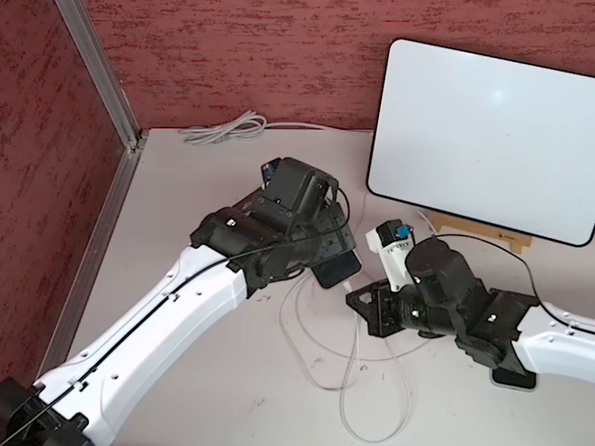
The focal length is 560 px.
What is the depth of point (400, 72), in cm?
95.7
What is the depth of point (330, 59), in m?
1.119
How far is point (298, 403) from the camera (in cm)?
86.6
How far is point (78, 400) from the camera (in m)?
0.420
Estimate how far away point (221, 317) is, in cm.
52.8
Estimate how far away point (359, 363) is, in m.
0.903
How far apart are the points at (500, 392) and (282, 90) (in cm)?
72.6
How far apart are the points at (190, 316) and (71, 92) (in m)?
0.739
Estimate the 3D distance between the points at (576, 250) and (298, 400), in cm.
54.6
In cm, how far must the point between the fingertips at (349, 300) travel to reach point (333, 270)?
5.0
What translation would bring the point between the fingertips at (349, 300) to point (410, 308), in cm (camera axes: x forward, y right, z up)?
-10.6, 8.3, 1.2
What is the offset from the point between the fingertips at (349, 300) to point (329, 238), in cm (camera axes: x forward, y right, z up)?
-10.1, -2.0, 10.0
